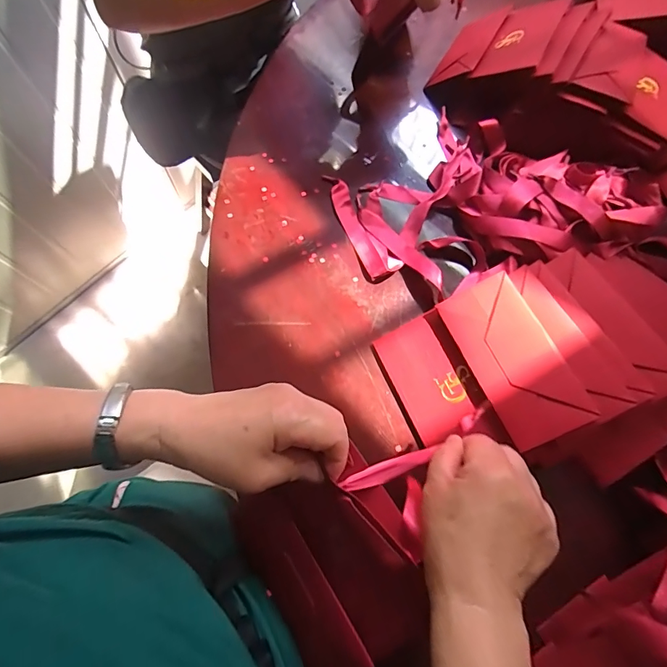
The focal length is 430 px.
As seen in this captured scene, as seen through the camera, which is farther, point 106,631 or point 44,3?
point 44,3

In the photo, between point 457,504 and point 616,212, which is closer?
point 457,504

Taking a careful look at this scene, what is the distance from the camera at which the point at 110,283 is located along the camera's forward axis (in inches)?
54.36

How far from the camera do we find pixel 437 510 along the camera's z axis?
29.6cm

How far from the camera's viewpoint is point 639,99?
458 millimetres

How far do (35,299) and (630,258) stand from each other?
149.9 cm

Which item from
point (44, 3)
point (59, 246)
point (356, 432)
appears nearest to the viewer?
point (356, 432)

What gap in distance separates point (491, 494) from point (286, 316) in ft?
0.790

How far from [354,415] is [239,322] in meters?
0.145

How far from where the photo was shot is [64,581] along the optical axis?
246 millimetres

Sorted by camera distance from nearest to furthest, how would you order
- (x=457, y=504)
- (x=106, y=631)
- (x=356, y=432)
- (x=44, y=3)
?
(x=106, y=631) < (x=457, y=504) < (x=356, y=432) < (x=44, y=3)

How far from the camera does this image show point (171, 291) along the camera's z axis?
1478 mm

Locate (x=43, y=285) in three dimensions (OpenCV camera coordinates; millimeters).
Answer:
(-890, -156, 1276)

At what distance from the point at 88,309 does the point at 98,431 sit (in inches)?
50.05

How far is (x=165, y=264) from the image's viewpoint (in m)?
1.416

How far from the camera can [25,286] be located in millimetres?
1257

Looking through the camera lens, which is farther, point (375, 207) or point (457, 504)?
point (375, 207)

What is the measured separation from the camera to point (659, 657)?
318 mm

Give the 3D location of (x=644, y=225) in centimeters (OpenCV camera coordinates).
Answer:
(32.6, -11.7, 45.0)

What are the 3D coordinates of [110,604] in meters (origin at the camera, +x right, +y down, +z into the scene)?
(-0.122, 0.144, 0.251)

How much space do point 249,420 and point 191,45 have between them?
2.043 ft

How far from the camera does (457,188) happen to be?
470 mm
